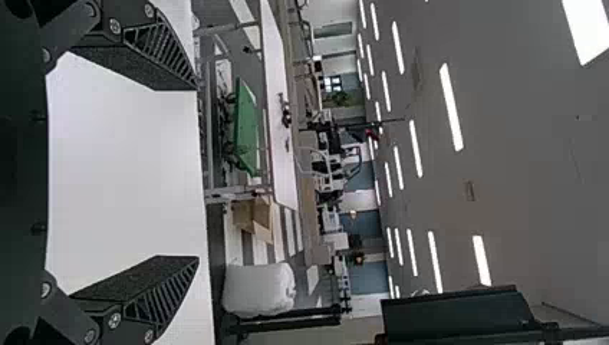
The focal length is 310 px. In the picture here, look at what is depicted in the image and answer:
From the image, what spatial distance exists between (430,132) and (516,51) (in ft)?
9.626

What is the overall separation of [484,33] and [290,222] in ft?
13.393

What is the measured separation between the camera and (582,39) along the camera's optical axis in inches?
77.95

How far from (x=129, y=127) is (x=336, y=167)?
9.235 meters

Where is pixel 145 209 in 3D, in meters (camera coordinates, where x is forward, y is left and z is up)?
(0.477, 0.251, -0.058)

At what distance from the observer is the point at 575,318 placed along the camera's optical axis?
2346 millimetres

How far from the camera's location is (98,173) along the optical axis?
39.5 centimetres

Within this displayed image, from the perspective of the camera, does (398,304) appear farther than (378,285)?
No

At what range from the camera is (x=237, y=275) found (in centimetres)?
245.4

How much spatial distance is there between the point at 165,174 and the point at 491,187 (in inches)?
149.45

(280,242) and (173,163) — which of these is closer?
(173,163)

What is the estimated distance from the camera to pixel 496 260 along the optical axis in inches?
142.54

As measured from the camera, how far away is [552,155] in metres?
2.444

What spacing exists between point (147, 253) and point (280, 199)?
3.375ft

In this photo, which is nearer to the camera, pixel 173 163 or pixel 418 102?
pixel 173 163

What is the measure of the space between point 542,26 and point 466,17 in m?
1.477

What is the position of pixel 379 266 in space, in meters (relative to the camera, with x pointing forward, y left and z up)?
(9.959, -2.254, -3.054)

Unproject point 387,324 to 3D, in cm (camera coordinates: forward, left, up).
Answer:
(159.8, -40.0, -78.8)

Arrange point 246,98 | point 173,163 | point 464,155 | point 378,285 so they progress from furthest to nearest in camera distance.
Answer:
point 378,285 → point 464,155 → point 246,98 → point 173,163

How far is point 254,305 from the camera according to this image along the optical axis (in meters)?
2.329

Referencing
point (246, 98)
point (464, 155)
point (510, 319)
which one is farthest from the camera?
point (464, 155)

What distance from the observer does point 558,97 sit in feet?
7.589

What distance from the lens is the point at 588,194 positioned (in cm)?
213.1
